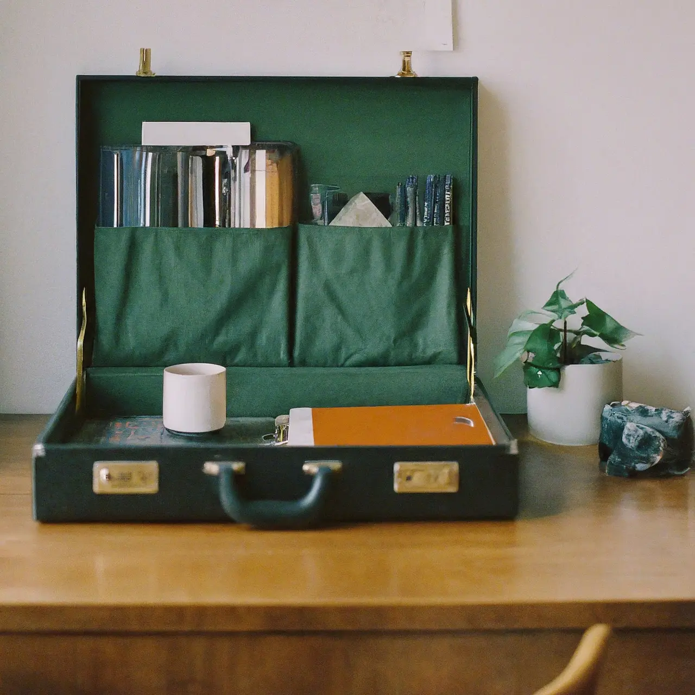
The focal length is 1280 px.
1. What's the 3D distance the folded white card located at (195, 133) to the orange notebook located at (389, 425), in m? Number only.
0.40
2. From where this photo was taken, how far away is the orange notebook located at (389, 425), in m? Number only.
1.28
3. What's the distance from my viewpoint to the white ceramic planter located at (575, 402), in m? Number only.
1.36
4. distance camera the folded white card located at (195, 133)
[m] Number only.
1.42
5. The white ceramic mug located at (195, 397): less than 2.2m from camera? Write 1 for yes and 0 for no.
1
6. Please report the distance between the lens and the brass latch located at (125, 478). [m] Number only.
1.15
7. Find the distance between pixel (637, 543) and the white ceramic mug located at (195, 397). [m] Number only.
0.45
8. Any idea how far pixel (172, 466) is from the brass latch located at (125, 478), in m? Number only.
0.04
